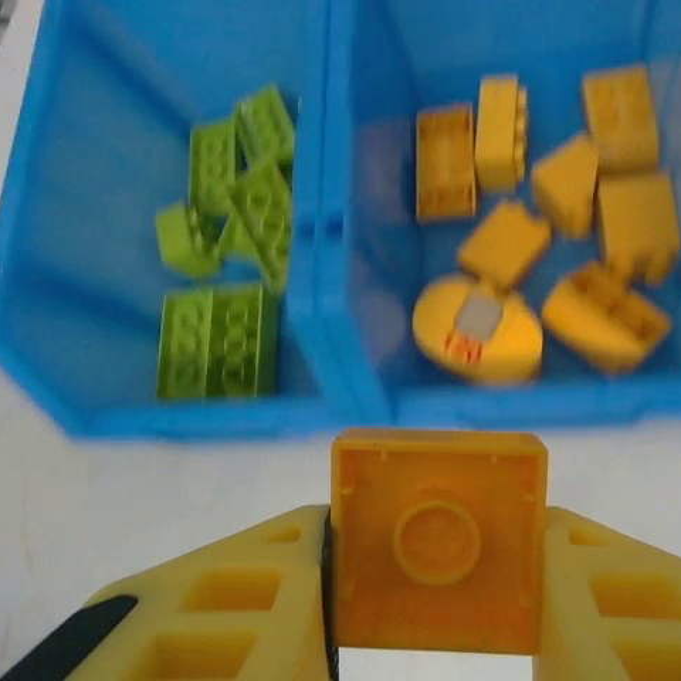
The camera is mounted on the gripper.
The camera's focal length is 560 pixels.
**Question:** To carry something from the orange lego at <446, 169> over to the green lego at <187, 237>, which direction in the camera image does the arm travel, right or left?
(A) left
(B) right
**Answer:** A

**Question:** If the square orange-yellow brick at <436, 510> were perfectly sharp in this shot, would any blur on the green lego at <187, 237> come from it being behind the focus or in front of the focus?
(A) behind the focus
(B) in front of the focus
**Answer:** A

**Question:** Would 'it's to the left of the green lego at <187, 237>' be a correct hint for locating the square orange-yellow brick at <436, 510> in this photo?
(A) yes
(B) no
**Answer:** B

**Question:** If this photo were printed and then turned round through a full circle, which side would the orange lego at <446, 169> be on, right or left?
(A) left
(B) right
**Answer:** B

